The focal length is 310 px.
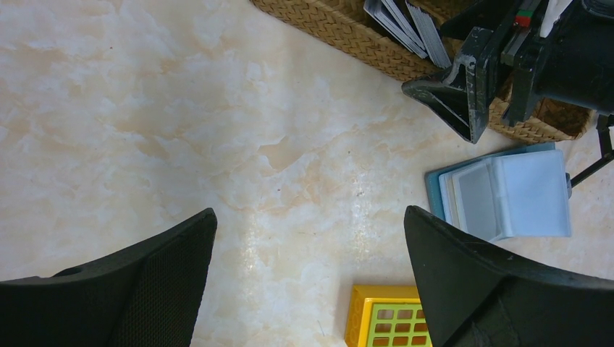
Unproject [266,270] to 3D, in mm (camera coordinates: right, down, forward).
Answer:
(-45, 95, 307)

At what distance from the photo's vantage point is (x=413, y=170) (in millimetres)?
336

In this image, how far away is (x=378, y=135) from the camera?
32.3cm

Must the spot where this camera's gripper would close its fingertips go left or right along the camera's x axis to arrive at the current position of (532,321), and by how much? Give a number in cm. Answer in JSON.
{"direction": "right", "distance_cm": 4.5}

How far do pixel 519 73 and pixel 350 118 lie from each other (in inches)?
6.34

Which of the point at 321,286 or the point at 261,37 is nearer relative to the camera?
the point at 261,37

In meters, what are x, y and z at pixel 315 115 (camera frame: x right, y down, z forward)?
(0.003, -0.057, 0.305)

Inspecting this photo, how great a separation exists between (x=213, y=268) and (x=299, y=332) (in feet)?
0.372

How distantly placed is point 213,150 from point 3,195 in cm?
16.7

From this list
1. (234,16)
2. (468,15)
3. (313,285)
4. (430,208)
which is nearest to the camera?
(468,15)

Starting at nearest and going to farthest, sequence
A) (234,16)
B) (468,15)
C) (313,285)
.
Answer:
1. (468,15)
2. (234,16)
3. (313,285)

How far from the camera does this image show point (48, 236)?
0.260m

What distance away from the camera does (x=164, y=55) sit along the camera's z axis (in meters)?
0.268

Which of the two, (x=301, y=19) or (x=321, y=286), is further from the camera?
(x=321, y=286)

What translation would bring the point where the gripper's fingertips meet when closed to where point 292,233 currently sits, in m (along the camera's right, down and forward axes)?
(-0.020, 0.040, 0.161)

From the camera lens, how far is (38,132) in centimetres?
25.1

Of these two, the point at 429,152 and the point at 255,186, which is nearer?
the point at 255,186

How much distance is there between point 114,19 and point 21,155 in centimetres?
13.4

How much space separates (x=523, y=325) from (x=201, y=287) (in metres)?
0.109

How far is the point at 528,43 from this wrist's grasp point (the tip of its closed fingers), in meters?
0.142

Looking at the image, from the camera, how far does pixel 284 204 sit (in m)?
0.306

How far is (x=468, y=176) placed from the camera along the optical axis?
33.4cm

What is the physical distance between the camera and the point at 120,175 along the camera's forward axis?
10.57 inches

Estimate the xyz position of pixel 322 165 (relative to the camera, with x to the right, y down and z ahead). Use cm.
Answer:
(1.0, -0.8, 31.1)

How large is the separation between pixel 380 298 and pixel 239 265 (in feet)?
0.463

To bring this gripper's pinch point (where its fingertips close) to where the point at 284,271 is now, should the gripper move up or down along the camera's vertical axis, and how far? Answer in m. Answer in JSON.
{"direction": "down", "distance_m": 0.079}

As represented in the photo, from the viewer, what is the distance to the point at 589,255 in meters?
0.410
